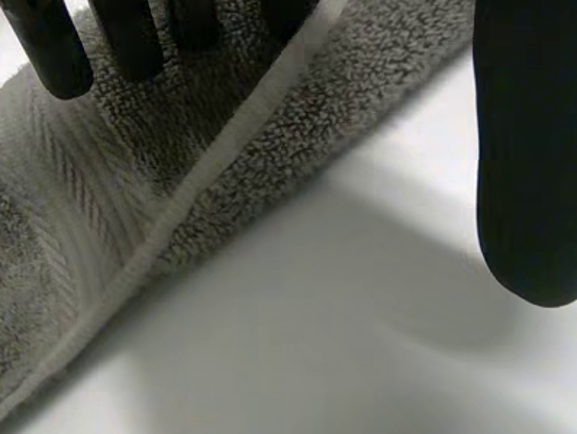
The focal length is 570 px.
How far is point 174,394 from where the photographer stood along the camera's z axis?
0.277 metres

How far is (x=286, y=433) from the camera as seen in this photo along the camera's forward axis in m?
0.257

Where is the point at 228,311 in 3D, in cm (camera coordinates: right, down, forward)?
(-3.2, 4.9, 30.2)

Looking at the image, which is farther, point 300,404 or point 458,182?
point 458,182

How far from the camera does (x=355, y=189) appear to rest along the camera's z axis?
339 mm

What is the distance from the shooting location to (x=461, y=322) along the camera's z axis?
279 millimetres

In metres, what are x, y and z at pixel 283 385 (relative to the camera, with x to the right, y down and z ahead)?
(-0.002, 0.079, 0.272)

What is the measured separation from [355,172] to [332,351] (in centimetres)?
11.7

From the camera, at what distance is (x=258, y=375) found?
277 millimetres

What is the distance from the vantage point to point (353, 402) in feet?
0.859

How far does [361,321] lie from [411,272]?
0.126 ft

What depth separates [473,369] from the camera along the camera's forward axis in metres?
0.264

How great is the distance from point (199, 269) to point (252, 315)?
4.5cm

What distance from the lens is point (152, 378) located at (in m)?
0.284

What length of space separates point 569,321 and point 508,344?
0.032 meters
